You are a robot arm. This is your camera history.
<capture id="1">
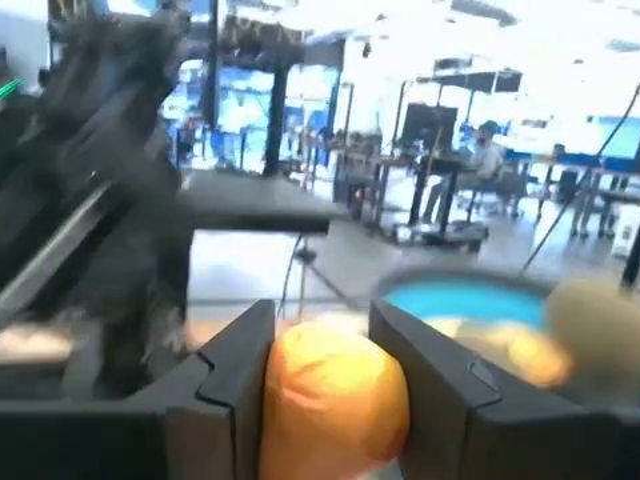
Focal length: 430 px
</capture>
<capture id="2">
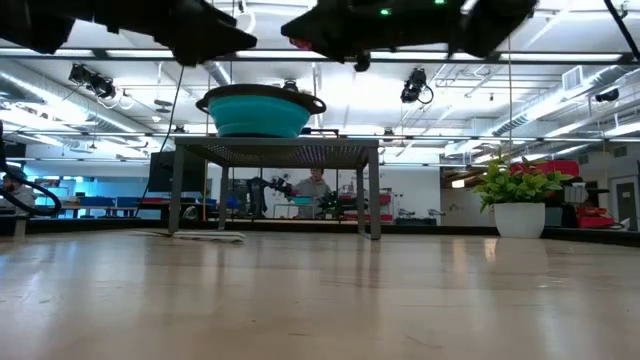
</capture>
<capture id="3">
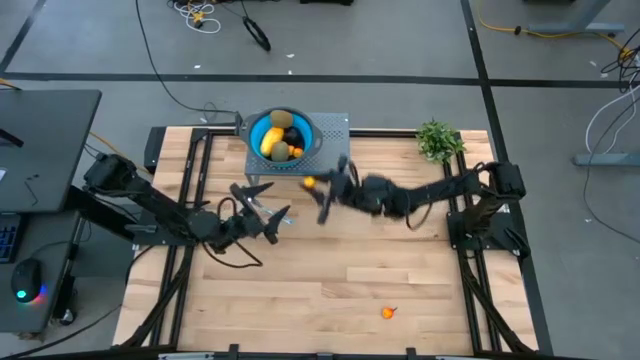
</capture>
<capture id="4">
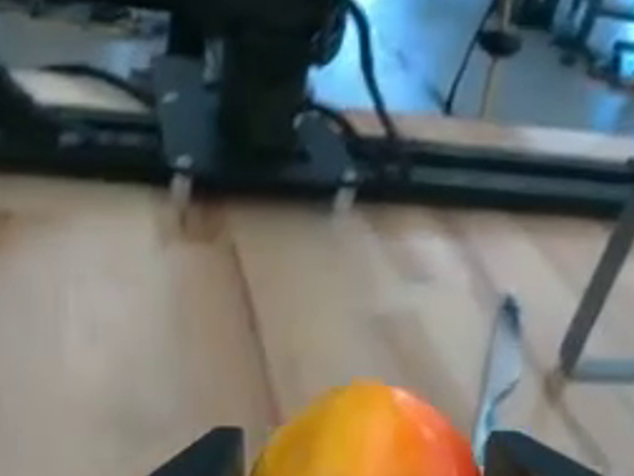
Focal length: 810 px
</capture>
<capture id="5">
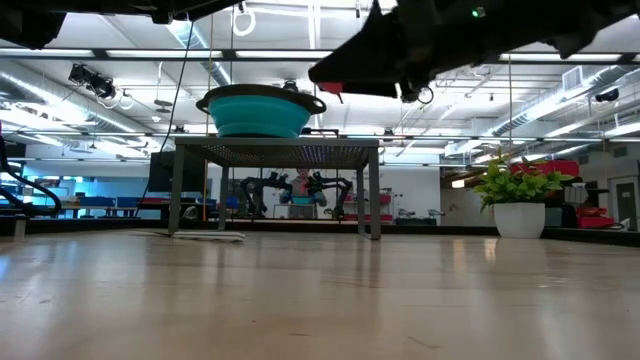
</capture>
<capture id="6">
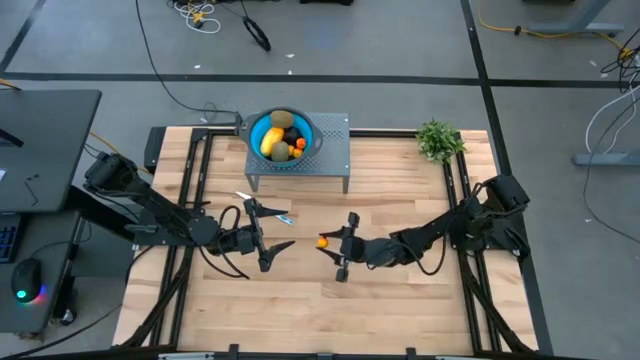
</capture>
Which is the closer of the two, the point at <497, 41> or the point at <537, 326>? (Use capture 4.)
The point at <537, 326>.
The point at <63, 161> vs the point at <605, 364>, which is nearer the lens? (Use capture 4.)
The point at <605, 364>.
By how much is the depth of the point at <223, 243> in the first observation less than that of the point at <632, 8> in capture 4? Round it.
1.0 m.
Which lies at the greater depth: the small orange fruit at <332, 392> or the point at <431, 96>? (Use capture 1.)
The point at <431, 96>.
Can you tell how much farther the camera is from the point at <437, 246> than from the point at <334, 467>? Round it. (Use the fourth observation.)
Roughly 0.4 m.
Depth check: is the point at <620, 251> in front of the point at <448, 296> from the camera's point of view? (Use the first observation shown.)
Nope.
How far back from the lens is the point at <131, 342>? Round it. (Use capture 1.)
Roughly 0.5 m.
